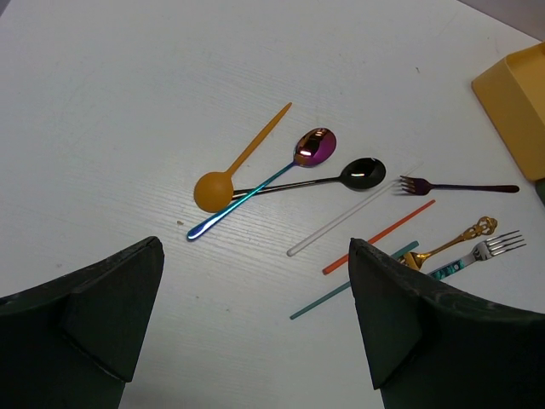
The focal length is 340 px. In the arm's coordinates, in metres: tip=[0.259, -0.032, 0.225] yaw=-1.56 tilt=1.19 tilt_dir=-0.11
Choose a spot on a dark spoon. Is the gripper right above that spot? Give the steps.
Dark spoon: pixel (362, 174)
Where the gripper would land: (203, 279)
Gap right in the picture: about 0.180 m
Gap up in the picture: about 0.127 m
Picture right, in the arm's axes = (cos(yaw), sin(yaw)) = (cos(-1.56), sin(-1.56)) = (0.011, -1.000)
Picture up, in the arm's axes = (-sin(yaw), cos(yaw)) = (1.000, 0.011)
Move = gap right * picture right + gap up * picture up = 0.180 * (0.011, -1.000) + 0.127 * (1.000, 0.011) = (0.129, -0.179) m
New position = tip + move = (0.259, -0.032) + (0.129, -0.179) = (0.388, -0.211) m
Length of the move = sqrt(0.129^2 + (-0.179)^2) = 0.221 m
Lined up (within 0.02 m)? 0.221 >= 0.02, so no
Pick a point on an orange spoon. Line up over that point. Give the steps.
Orange spoon: pixel (213, 193)
Where the gripper would land: (203, 279)
Gap right in the picture: about 0.005 m
Gap up in the picture: about 0.090 m
Picture right, in the arm's axes = (cos(yaw), sin(yaw)) = (cos(-1.56), sin(-1.56)) = (0.011, -1.000)
Picture up, in the arm's axes = (-sin(yaw), cos(yaw)) = (1.000, 0.011)
Move = gap right * picture right + gap up * picture up = 0.005 * (0.011, -1.000) + 0.090 * (1.000, 0.011) = (0.090, -0.004) m
New position = tip + move = (0.259, -0.032) + (0.090, -0.004) = (0.349, -0.036) m
Length of the move = sqrt(0.090^2 + (-0.004)^2) = 0.090 m
Lined up before moving (within 0.02 m)? 0.090 >= 0.02, so no
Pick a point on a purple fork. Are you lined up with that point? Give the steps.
Purple fork: pixel (417, 187)
Where the gripper would land: (203, 279)
Gap right in the picture: about 0.271 m
Gap up in the picture: about 0.124 m
Picture right, in the arm's axes = (cos(yaw), sin(yaw)) = (cos(-1.56), sin(-1.56)) = (0.011, -1.000)
Picture up, in the arm's axes = (-sin(yaw), cos(yaw)) = (1.000, 0.011)
Move = gap right * picture right + gap up * picture up = 0.271 * (0.011, -1.000) + 0.124 * (1.000, 0.011) = (0.127, -0.270) m
New position = tip + move = (0.259, -0.032) + (0.127, -0.270) = (0.386, -0.302) m
Length of the move = sqrt(0.127^2 + (-0.270)^2) = 0.298 m
Lined up (within 0.02 m)? 0.298 >= 0.02, so no
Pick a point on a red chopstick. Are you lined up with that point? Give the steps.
Red chopstick: pixel (335, 264)
Where the gripper would land: (203, 279)
Gap right in the picture: about 0.150 m
Gap up in the picture: about 0.020 m
Picture right, in the arm's axes = (cos(yaw), sin(yaw)) = (cos(-1.56), sin(-1.56)) = (0.011, -1.000)
Picture up, in the arm's axes = (-sin(yaw), cos(yaw)) = (1.000, 0.011)
Move = gap right * picture right + gap up * picture up = 0.150 * (0.011, -1.000) + 0.020 * (1.000, 0.011) = (0.022, -0.150) m
New position = tip + move = (0.259, -0.032) + (0.022, -0.150) = (0.281, -0.182) m
Length of the move = sqrt(0.022^2 + (-0.150)^2) = 0.152 m
Lined up (within 0.02 m)? 0.152 >= 0.02, so no
